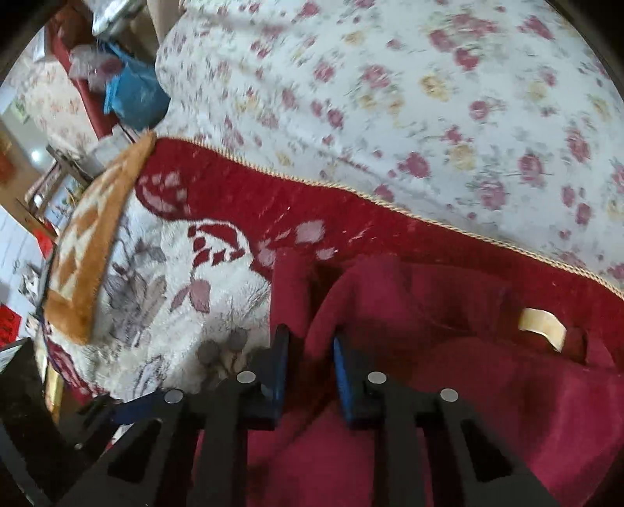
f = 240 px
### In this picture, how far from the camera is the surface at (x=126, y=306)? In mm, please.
Approximately 274mm.

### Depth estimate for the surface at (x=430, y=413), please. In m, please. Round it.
I'd estimate 0.06m.

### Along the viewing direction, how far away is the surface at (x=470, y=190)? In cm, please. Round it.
About 17cm from the camera.

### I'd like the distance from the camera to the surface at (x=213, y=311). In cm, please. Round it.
Close to 21cm.

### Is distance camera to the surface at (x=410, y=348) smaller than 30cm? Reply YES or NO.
YES.

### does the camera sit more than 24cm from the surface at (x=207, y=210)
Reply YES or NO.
YES.

